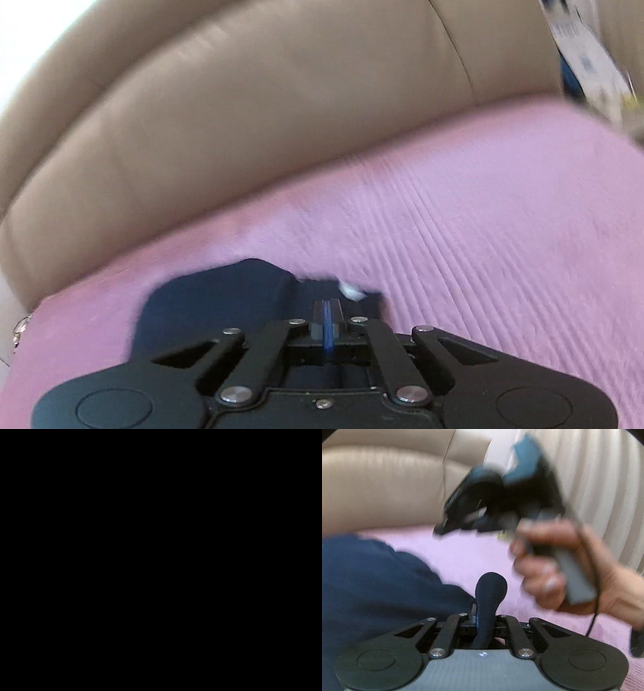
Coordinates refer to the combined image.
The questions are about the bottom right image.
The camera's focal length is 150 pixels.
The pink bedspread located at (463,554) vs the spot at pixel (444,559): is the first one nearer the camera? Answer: No.
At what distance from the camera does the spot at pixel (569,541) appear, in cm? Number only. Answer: 11.0
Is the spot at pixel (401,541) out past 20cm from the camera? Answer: Yes.
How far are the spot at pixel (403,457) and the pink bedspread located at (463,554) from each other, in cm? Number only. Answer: 52.1
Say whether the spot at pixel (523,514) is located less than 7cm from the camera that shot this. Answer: No.
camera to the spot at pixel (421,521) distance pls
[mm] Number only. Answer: 625
